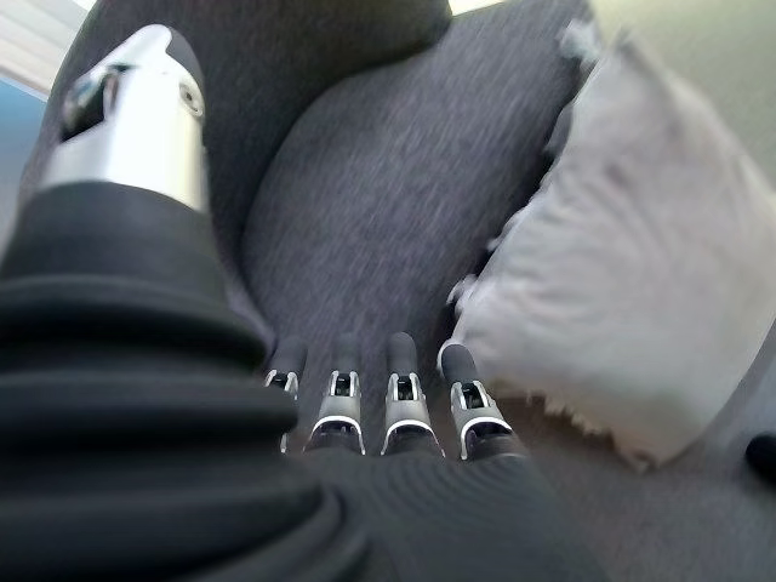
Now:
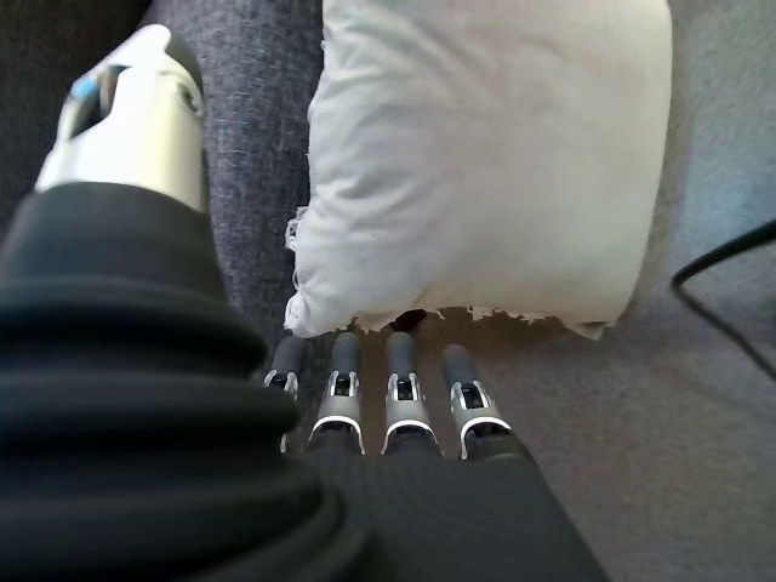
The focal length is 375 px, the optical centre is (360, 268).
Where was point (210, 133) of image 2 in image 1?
[436, 205]
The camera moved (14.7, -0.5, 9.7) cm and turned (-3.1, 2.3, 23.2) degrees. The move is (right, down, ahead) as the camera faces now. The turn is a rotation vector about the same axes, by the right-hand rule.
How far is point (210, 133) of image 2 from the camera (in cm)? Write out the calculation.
Same point in image 1: (436, 205)
Lens distortion: small
Without the rotation = (436, 205) rotated by (3.1, -2.3, -23.2) degrees = (387, 163)
Disparity in x = 387 - 210 = 177 px
Pixels from centre = 387 - 360 = 27 px
Depth = (focal length · move right - pixels from centre · move ahead) / disparity = (375 · 14.7 - 27 · 9.7) / 177 = (5512.5 - 261.9) / 177 = 5250.6 / 177 = 29.7 cm
